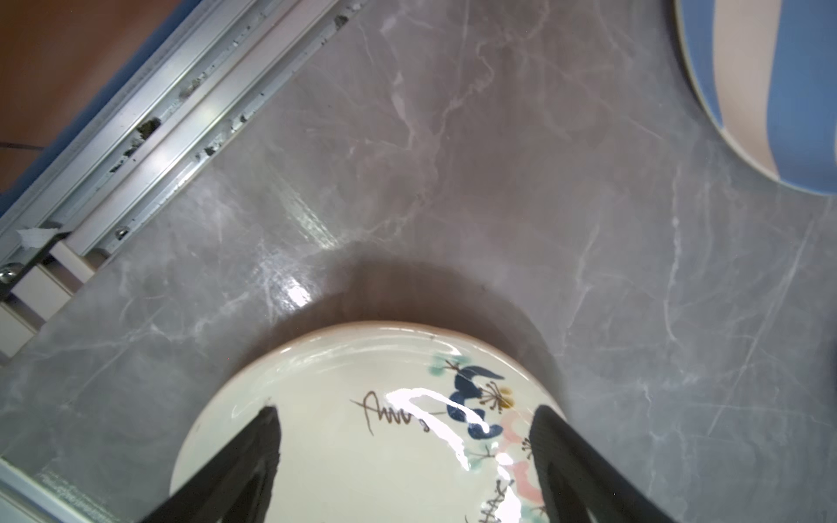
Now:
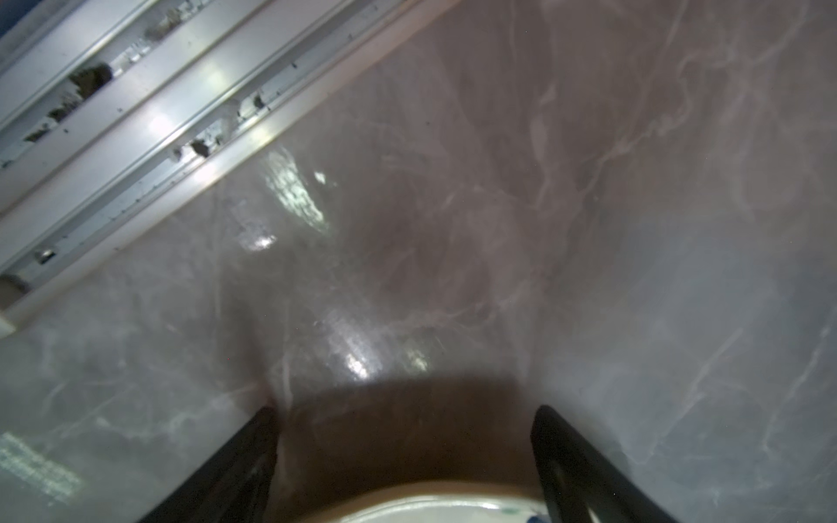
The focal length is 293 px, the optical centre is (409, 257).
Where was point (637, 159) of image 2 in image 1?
[468, 109]
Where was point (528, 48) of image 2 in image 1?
[379, 55]
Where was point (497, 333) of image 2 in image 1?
[405, 243]
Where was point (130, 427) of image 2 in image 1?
[171, 332]
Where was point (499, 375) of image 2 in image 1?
[415, 277]
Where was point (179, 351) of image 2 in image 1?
[199, 271]
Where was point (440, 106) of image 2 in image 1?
[334, 95]
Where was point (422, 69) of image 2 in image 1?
[320, 76]
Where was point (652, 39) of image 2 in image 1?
[453, 38]
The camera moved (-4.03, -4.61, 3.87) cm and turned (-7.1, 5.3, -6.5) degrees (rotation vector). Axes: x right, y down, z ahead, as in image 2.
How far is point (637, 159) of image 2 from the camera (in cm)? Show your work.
Match in image 1: (468, 109)
Lens distortion: small, but non-square pixels can throw off triangulation
Estimated depth ~ 7.9 cm
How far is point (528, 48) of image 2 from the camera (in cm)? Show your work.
Match in image 1: (379, 55)
Lens distortion: small, but non-square pixels can throw off triangulation
Estimated depth ~ 6.7 cm
